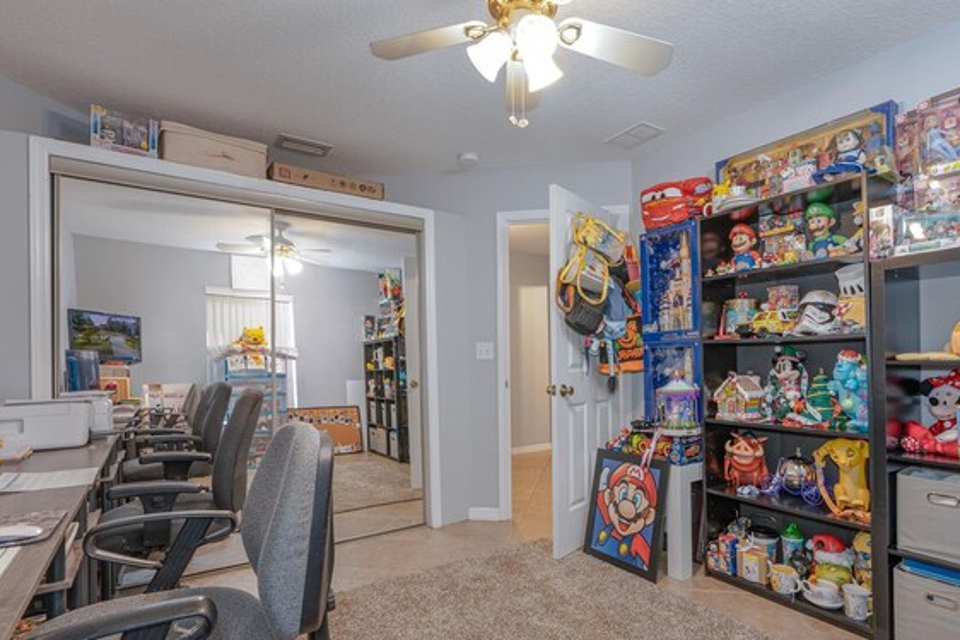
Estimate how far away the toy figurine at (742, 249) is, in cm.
257.4
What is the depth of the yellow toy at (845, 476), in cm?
216.4
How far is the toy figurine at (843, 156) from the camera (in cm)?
222.8
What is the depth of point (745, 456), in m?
2.533
